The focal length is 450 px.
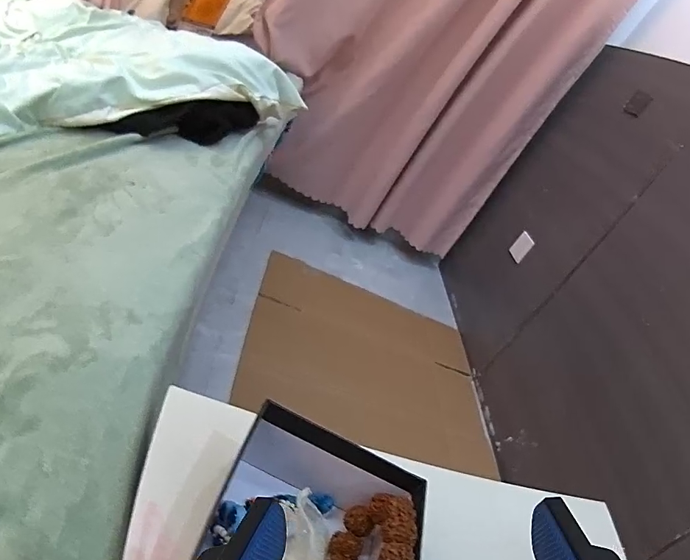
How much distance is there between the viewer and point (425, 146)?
1.501 meters

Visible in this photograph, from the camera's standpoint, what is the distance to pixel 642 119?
3.423ft

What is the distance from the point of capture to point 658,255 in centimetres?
83.3

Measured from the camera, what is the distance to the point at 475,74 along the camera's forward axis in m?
1.362

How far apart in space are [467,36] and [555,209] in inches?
25.02

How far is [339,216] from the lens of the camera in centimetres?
178.1

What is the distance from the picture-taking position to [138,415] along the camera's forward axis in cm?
25.8

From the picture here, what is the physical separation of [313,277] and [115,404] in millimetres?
1085

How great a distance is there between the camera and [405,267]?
168.9 centimetres

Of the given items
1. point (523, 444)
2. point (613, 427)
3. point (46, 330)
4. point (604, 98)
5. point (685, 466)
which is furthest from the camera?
point (604, 98)

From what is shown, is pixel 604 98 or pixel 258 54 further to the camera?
pixel 604 98

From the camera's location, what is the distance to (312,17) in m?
1.238

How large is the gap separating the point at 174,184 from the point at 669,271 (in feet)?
3.035

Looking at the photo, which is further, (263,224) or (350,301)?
(263,224)

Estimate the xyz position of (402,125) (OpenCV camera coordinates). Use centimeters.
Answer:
(17.4, -52.4, 145.3)

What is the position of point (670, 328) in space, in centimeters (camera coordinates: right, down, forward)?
(64.0, 6.4, 73.2)

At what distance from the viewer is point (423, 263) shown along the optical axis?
180.4cm

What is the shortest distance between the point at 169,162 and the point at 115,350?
0.330 meters

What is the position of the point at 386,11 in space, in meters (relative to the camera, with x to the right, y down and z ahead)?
(0.097, -0.888, 1.291)

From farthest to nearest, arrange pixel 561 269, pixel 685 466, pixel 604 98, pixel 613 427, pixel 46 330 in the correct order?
pixel 604 98 > pixel 561 269 > pixel 613 427 > pixel 685 466 > pixel 46 330

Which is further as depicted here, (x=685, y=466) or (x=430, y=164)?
(x=430, y=164)

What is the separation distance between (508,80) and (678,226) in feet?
2.665

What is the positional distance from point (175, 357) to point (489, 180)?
1.460 m
